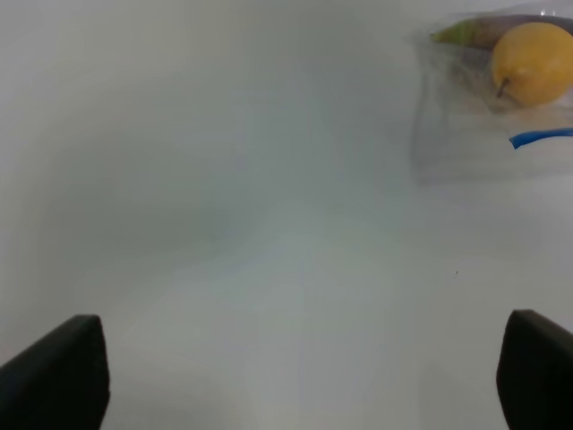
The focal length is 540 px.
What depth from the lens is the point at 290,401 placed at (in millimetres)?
382

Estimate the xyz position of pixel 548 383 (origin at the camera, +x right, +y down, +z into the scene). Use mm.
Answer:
(48, 31, 102)

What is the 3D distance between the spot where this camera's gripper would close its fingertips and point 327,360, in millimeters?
289

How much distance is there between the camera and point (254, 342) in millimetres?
407

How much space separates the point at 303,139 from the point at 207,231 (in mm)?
137

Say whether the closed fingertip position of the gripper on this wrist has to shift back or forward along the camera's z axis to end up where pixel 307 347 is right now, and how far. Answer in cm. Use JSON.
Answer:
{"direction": "forward", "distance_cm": 28.4}

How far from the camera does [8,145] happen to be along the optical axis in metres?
0.492

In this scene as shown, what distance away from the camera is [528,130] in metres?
0.550

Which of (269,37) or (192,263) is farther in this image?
(269,37)

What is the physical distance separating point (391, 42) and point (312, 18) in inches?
3.82

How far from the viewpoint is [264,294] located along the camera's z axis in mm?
431

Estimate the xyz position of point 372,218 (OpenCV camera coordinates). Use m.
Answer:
(0.071, 0.000, 0.480)

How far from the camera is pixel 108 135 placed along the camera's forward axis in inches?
19.95

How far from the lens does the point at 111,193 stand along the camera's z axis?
1.547ft

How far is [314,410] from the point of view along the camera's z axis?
38.0cm

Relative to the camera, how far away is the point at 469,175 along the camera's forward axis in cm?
51.5

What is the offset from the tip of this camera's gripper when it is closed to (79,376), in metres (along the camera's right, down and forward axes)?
(-0.045, 0.001, -0.017)

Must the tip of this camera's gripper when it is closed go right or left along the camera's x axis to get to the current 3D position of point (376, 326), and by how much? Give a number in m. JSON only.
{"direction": "right", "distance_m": 0.062}

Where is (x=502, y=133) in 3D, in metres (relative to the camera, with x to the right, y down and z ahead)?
(0.211, -0.086, 0.548)

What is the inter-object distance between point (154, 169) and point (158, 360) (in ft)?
0.578

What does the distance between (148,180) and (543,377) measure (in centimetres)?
42.1

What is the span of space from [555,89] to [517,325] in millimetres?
438

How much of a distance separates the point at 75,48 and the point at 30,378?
0.547 metres
